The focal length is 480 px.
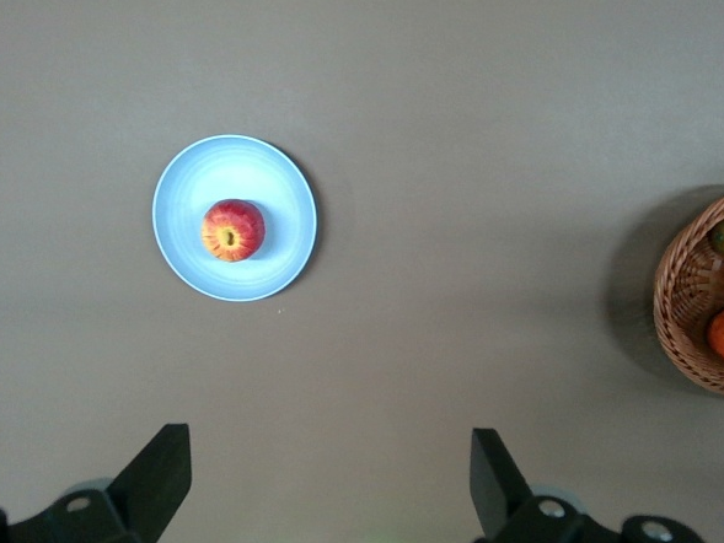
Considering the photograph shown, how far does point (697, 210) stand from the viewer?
1.820 feet

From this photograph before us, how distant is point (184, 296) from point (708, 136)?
654 mm

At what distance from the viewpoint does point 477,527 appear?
0.655m

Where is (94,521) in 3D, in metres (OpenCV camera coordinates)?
(-0.056, 0.052, 0.098)

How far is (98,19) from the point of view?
55.2 centimetres

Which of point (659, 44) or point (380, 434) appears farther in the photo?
point (380, 434)

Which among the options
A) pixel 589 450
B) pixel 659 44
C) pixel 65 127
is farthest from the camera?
pixel 589 450

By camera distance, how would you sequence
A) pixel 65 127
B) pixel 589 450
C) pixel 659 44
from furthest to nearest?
pixel 589 450 → pixel 65 127 → pixel 659 44

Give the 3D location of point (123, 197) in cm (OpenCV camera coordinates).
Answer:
(-29.8, -9.3, 59.3)

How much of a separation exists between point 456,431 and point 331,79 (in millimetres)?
470

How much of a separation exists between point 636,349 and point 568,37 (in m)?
0.381

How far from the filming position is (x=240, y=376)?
0.632 metres

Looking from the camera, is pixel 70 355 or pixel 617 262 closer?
pixel 617 262

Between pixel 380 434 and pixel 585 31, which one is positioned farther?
pixel 380 434

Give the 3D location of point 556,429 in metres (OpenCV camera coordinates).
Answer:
(0.255, 0.207, 0.620)

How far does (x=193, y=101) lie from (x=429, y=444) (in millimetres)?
527

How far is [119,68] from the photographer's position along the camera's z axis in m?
0.562

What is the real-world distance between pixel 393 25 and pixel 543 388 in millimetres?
478

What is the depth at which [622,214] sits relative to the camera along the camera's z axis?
0.561m

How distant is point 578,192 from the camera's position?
55.9 cm

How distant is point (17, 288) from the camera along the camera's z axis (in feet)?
2.054

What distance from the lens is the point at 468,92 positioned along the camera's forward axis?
0.544 m

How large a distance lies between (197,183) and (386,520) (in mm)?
520
